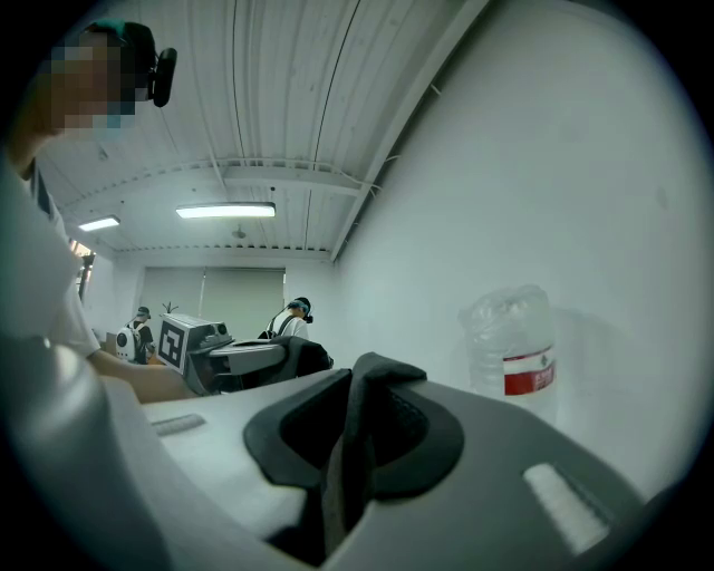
(1) How far would I have to move to get from the spot at pixel (x=220, y=286) to the spot at pixel (x=397, y=335) in a straight line?
A: 65.6 in B: 133.6 in C: 272.1 in
Solution: B
(2) Estimate how far the spot at pixel (x=475, y=313) lies from the spot at pixel (x=415, y=294) in the physical scene.
A: 156.3 in B: 87.4 in C: 27.4 in D: 48.9 in
Solution: C
(3) Depth reading at the spot at pixel (x=397, y=335)?
A: 93.8 in B: 50.7 in
Solution: B
(4) Looking at this photo, is the spot at pixel (x=243, y=329) or the spot at pixel (x=415, y=294) farther from where the picture was taken?
A: the spot at pixel (x=243, y=329) B: the spot at pixel (x=415, y=294)
Solution: A
(5) How far into the scene is the spot at pixel (x=475, y=313), counting from the camera?
A: 4.0 in B: 16.6 in C: 8.2 in D: 2.0 in
Solution: B
(6) The spot at pixel (x=416, y=224) and the spot at pixel (x=220, y=286): which is further from the camera?
A: the spot at pixel (x=416, y=224) B: the spot at pixel (x=220, y=286)
Solution: B
(7) The spot at pixel (x=243, y=329) and the spot at pixel (x=404, y=134): distance?
A: 68.2 in B: 143.8 in C: 303.2 in
Solution: B
(8) what depth is the spot at pixel (x=404, y=134) at
A: 18.3 in B: 45.8 in C: 29.0 in
Solution: B
